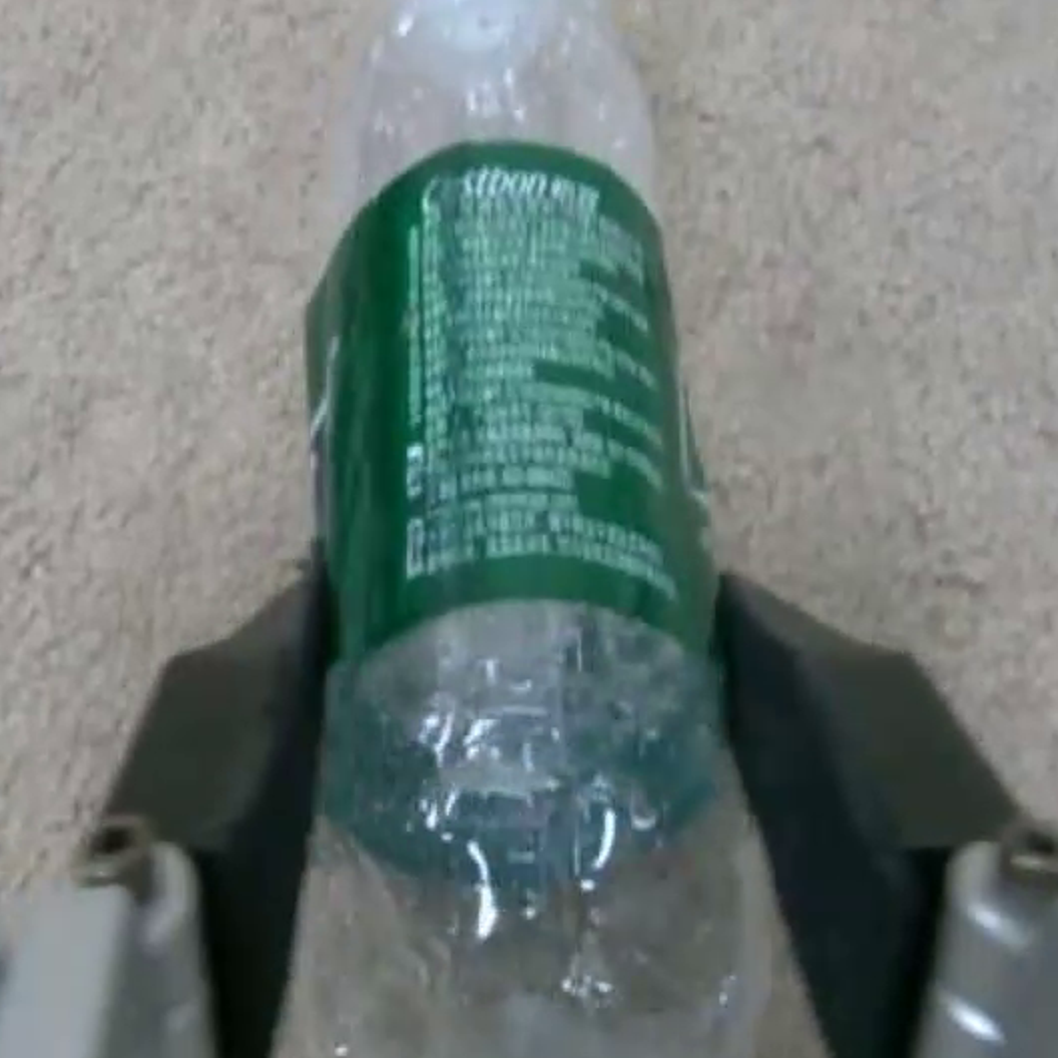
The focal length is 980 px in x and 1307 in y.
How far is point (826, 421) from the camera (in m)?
0.17
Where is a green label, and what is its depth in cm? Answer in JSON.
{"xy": [497, 417], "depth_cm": 11.5}
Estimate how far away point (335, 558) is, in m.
0.12
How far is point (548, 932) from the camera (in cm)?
11.5
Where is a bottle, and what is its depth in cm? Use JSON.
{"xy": [538, 918], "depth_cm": 11.6}
